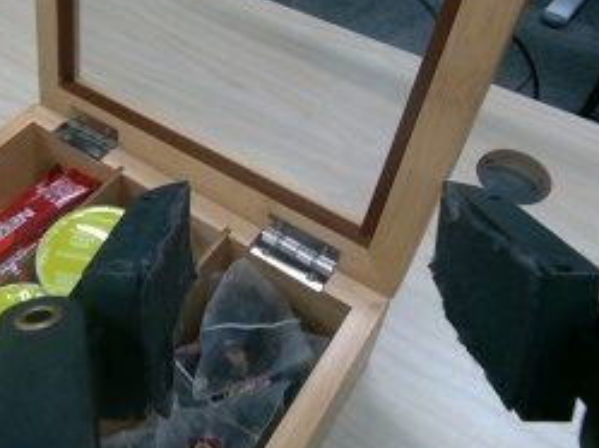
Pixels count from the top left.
Input: So how long's the hinge at pixel (301, 256)? Reply in plain English.
Output: Best guess, 38 millimeters.
Input: How wide does the hand have to open to take the hinge at pixel (301, 256)? Reply in plain English.
Output: About 20 millimeters across.
